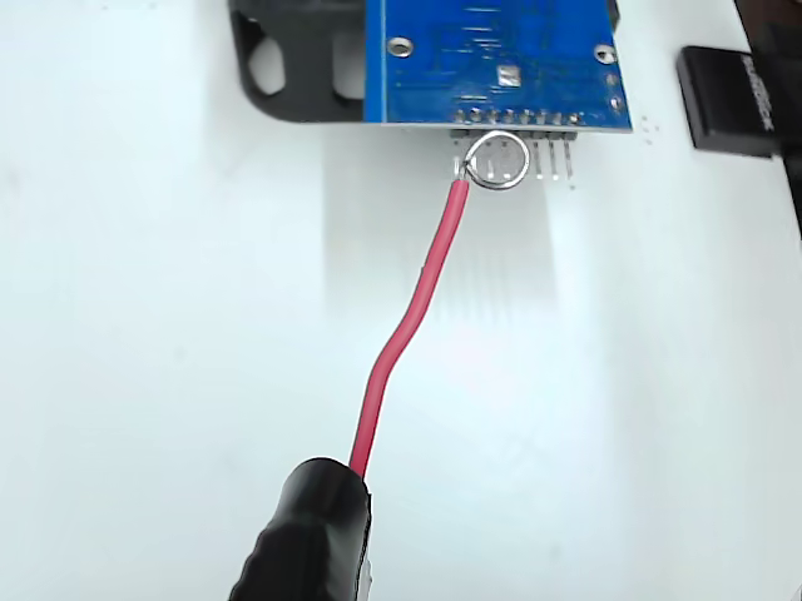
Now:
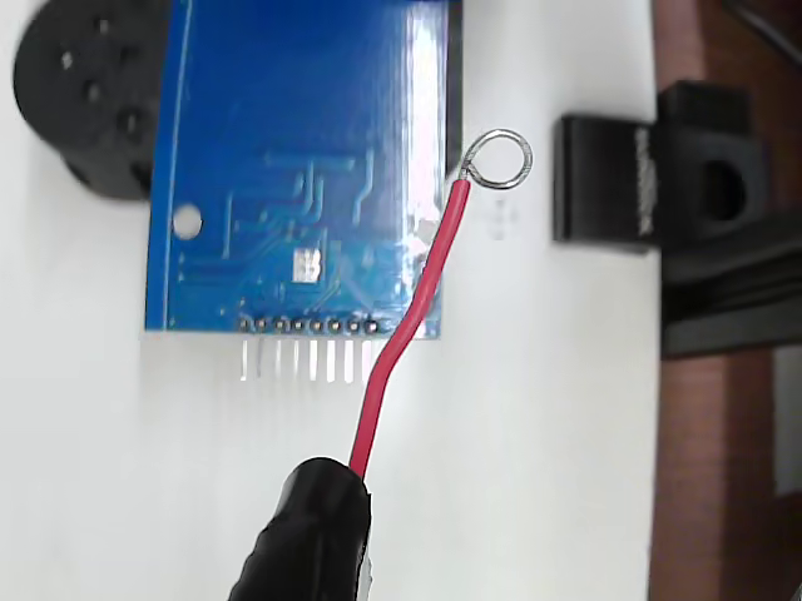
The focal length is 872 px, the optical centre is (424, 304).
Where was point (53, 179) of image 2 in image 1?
[235, 110]
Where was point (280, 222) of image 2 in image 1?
[480, 46]
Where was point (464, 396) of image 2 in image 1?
[640, 274]
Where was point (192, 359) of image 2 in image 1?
[381, 252]
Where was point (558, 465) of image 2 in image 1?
[734, 336]
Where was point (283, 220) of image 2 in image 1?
[484, 46]
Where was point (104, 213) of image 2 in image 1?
[288, 134]
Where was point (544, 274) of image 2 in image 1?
[691, 173]
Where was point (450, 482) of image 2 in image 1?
[639, 354]
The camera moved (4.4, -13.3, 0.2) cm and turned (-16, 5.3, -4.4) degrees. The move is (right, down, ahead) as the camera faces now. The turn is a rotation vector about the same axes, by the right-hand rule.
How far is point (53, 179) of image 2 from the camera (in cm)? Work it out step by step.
Match in image 1: (235, 110)
Lens distortion: too large to triangulate
Depth by eye ≈ 30.4 cm
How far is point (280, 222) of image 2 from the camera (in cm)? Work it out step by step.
Match in image 1: (480, 46)
Lens distortion: too large to triangulate
Depth by eye ≈ 23.7 cm
